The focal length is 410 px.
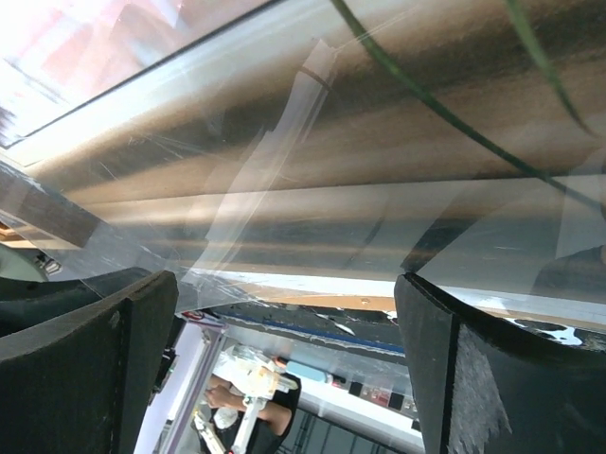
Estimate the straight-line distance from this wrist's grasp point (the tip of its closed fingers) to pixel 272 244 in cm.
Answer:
2.4

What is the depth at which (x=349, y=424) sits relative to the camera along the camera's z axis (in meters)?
2.633

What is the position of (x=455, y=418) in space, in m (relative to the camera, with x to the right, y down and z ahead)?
(0.035, 0.044, 0.093)

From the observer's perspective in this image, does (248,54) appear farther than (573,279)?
No

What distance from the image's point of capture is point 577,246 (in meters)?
0.090

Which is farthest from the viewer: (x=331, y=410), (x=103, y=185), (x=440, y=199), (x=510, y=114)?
(x=331, y=410)

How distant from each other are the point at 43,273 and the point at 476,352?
0.706 meters

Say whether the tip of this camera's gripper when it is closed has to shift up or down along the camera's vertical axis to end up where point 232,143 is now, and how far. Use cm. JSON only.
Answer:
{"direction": "up", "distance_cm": 4.0}

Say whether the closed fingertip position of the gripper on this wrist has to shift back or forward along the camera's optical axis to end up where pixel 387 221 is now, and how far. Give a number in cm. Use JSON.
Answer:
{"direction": "back", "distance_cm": 3.7}

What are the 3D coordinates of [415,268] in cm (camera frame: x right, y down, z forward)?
(3.7, 1.4, 13.7)

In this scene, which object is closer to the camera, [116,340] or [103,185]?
[116,340]

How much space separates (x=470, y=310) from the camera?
0.332ft

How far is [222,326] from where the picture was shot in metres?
0.686

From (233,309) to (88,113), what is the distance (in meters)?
0.378

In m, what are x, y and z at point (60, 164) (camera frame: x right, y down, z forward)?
(-0.103, -0.027, 0.173)

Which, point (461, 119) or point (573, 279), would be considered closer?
point (461, 119)

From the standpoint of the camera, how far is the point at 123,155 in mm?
138

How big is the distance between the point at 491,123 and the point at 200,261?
21.0 centimetres

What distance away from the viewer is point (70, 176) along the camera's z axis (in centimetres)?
18.4

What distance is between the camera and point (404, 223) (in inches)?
4.31

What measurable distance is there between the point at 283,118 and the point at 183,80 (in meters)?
0.023

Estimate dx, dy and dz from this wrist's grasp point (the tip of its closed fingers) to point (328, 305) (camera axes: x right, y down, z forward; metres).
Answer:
(0.021, 0.026, 0.086)

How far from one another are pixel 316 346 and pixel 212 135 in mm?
413

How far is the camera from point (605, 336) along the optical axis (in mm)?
135

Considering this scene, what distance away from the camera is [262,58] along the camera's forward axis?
7.2 cm

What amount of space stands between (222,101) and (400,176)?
0.137 ft

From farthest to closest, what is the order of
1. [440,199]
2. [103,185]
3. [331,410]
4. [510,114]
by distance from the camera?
[331,410] > [103,185] > [440,199] > [510,114]
